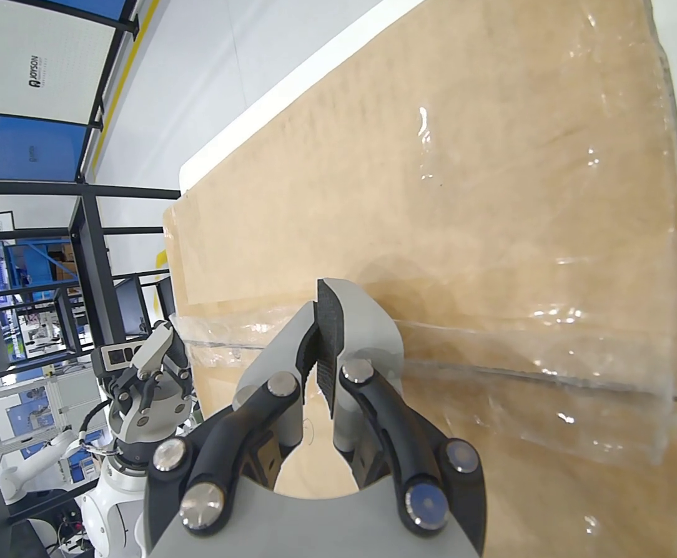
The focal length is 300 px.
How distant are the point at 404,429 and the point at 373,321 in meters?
0.029

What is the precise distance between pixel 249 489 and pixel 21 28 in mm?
3034

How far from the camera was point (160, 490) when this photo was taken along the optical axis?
61 millimetres

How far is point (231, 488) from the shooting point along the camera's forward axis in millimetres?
61

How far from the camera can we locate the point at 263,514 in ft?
0.201

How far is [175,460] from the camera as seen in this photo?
6.3cm

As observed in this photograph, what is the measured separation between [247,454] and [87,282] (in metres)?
1.031

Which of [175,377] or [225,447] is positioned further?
[175,377]

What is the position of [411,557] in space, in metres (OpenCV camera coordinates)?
(0.015, 0.057, 0.059)

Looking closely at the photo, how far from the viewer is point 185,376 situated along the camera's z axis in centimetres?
29.6

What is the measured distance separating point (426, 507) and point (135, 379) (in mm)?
295

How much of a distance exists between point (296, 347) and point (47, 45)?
3.098 metres

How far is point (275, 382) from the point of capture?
0.074m

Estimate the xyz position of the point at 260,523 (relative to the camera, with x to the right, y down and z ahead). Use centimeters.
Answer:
(-1.6, 5.2, 6.0)

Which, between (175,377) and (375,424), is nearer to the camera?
(375,424)

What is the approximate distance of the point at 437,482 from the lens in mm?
63

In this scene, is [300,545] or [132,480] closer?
[300,545]

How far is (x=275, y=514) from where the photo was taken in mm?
62

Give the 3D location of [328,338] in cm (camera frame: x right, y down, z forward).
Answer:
(-0.4, 2.0, 9.5)

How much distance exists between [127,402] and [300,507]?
0.277 meters

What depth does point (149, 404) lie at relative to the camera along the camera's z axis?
266mm
